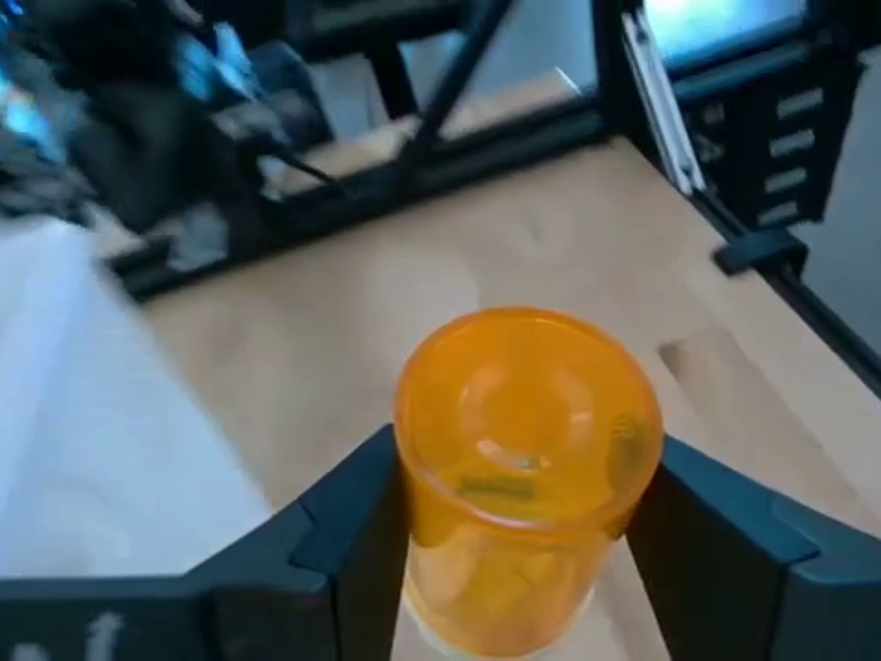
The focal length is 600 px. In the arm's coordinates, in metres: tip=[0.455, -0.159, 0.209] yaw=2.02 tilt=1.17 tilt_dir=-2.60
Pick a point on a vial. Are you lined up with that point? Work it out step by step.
Vial: at (531, 458)
Where the gripper would land if it went straight down: (507, 439)
Gap right in the image ≈ 0.005 m
Gap up in the image ≈ -0.013 m
Image right, in the arm's axes = (cos(yaw), sin(yaw)) = (cos(2.02), sin(2.02)) = (-0.434, 0.901)
Image up, in the arm's axes = (-sin(yaw), cos(yaw)) = (-0.901, -0.434)
Move = gap right × image right + gap up × image up = 0.005 × (-0.434, 0.901) + (-0.013) × (-0.901, -0.434) = (0.010, 0.010) m
Goal = tip + move = (0.455, -0.159) + (0.010, 0.010) = (0.465, -0.149) m
Distance to move = √(0.010² + 0.010²) = 0.014 m
Lined up (within 0.02 m)? 0.014 < 0.02, so yes
